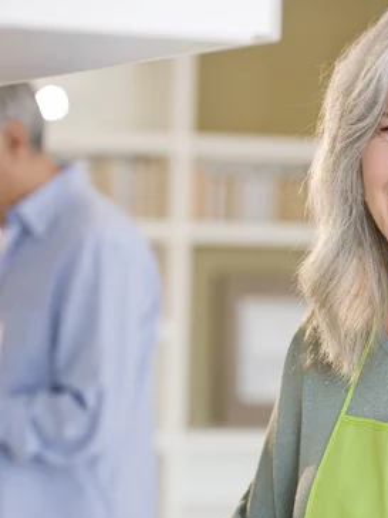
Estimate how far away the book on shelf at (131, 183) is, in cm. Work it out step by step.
Edges: (90, 175), (166, 175)
Actual size ~ 25.4 cm
Size in pixels = 166 - 90 = 76 px
Focal length ~ 2070 px
Depth = focal length * actual size / size in pixels = 2070 * 25.4 / 76 = 691.8 cm
